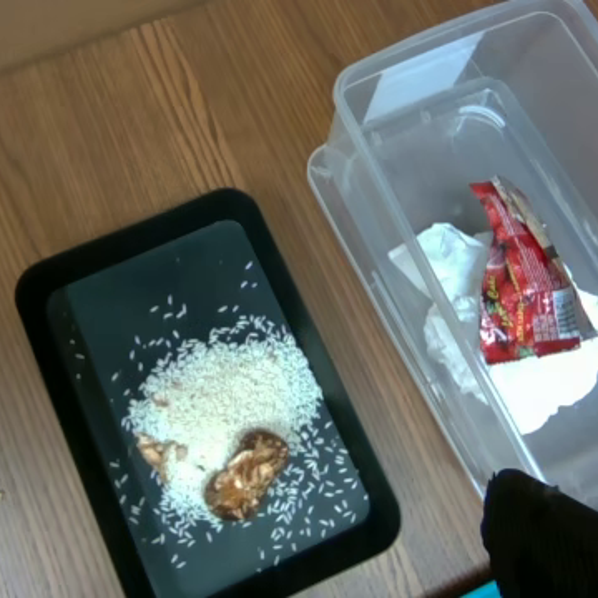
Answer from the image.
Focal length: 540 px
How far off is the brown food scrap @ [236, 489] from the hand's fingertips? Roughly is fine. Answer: 0.30 m
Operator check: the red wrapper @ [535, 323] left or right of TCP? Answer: right
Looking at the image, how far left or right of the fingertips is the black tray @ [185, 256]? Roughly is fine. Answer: 0.04 m left
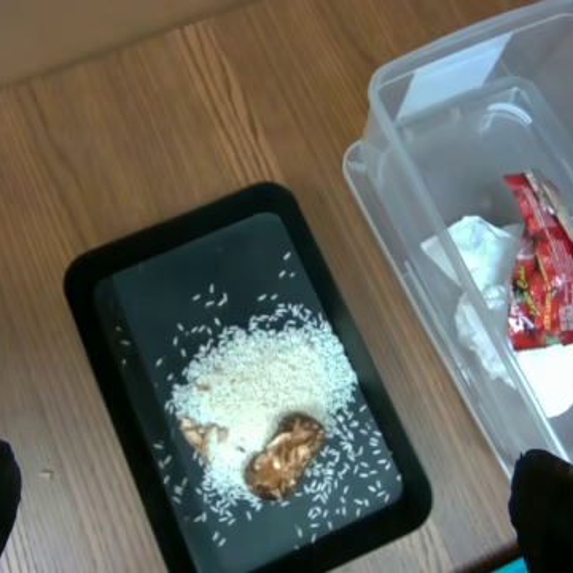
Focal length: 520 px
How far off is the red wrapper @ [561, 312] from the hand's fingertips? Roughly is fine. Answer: 0.33 m
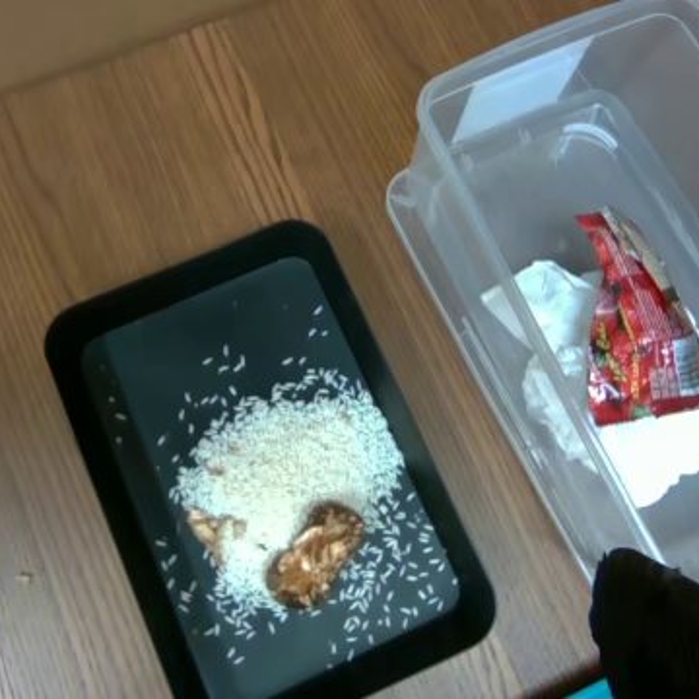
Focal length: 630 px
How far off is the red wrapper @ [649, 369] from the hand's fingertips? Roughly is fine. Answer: 0.33 m
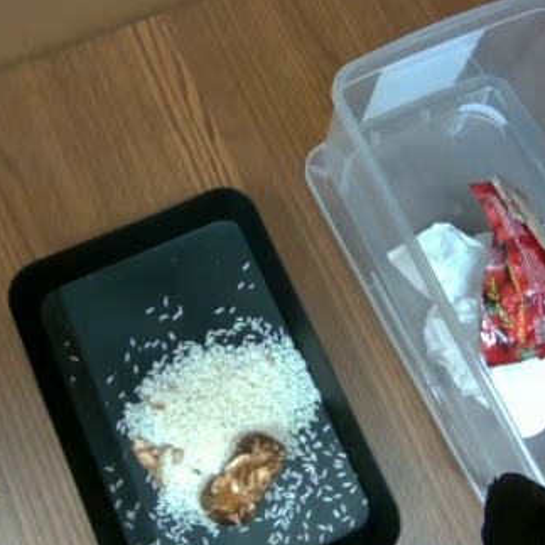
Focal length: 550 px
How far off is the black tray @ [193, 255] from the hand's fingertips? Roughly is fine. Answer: 0.34 m
